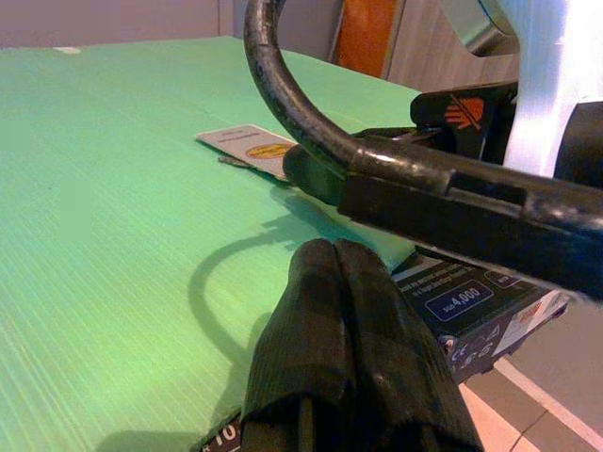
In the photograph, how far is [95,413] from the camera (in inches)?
4.38

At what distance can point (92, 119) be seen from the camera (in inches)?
11.45

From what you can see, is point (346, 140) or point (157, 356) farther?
point (157, 356)

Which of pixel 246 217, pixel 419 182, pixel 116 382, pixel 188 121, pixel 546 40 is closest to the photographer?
pixel 419 182

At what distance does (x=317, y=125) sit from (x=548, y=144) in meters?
0.06

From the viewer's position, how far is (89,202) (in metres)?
0.20

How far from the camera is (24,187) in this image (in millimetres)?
205

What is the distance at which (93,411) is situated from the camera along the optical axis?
0.11 meters

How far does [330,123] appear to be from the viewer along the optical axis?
0.227ft

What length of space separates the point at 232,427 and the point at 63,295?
86 mm

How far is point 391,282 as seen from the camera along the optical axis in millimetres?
76

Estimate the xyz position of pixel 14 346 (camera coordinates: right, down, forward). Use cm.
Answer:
(-9.8, 4.1, 12.7)

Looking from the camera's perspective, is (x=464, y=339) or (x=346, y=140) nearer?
(x=346, y=140)

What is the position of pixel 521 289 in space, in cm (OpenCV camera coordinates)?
(10.2, 3.0, 17.8)

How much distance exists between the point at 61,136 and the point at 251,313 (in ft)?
0.69

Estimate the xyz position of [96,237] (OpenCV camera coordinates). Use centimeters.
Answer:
(-9.7, 0.6, 17.6)

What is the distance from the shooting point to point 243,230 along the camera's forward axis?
19.0cm

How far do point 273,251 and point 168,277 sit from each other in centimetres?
4.8

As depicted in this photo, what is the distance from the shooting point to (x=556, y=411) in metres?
0.73

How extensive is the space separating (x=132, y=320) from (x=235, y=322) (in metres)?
0.04

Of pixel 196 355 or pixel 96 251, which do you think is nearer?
pixel 196 355

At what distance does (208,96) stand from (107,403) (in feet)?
0.99

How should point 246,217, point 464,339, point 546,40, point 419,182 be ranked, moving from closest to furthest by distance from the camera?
point 419,182, point 546,40, point 464,339, point 246,217
